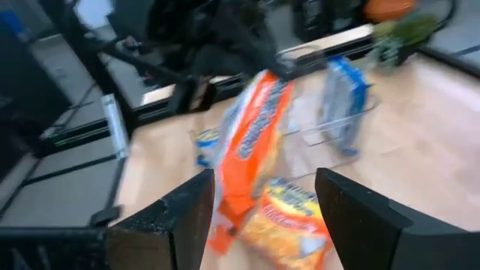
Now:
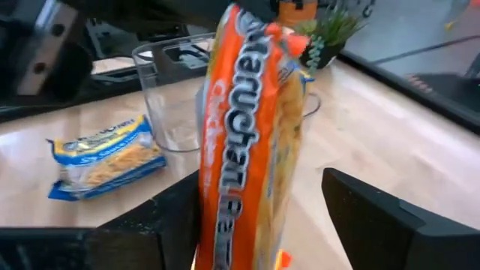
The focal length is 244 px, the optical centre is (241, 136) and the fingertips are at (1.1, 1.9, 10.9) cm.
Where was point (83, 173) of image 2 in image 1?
[213, 151]
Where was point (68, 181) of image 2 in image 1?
[204, 156]
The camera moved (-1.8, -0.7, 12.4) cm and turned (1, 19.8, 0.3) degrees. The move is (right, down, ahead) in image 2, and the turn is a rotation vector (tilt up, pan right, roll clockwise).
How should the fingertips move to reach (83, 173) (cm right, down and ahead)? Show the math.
Same point in image 1: (213, 151)
Lens distortion: small
Without the rotation = (213, 151) rotated by (-1, -19.8, -0.3) degrees = (120, 158)
Parallax in x = 120 - 83 = 37 px
Pixels from centre = 120 - 241 = -121 px
Depth = (focal length * move right - pixels from centre * move ahead) / parallax = (244 * (-1.8) - (-121) * 12.4) / 37 = (-439.2 - (-1500.4)) / 37 = 1061.2 / 37 = 28.7 cm
Right of the camera ~ -18.8 cm
Down from the camera ~ 4.4 cm
Offset = (right, down, depth) - fingertips = (-18.8, 4.4, 28.7) - (1.1, 1.9, 10.9) = (-19.9, 2.5, 17.8) cm
Would closing now pinch that exact spot? no
